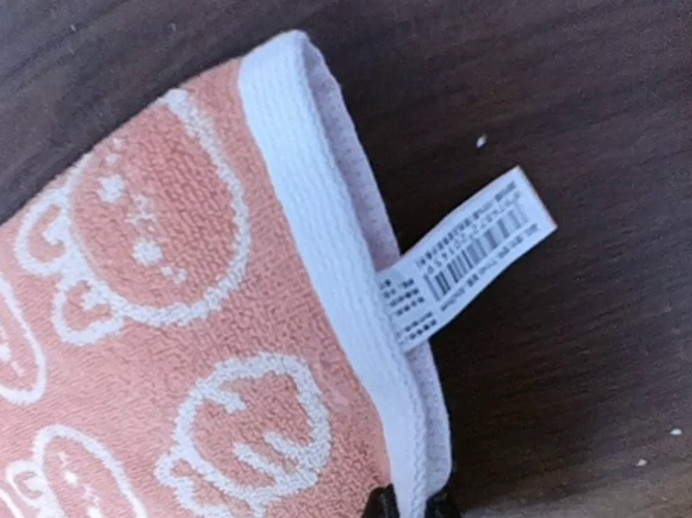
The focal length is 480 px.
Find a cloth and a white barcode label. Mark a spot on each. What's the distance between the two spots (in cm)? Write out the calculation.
Cloth: at (188, 395), depth ≈ 9.8 cm
White barcode label: at (502, 221), depth ≈ 9.5 cm
Offset across the image ≈ 8.0 cm
Depth offset = 9.8 - 9.5 = 0.3 cm
Total distance = √(offset across the image² + depth offset²) = √(8.0² + 0.3²) = 8.0 cm
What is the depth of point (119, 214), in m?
0.09
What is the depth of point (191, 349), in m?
0.10
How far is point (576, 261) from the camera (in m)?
0.10
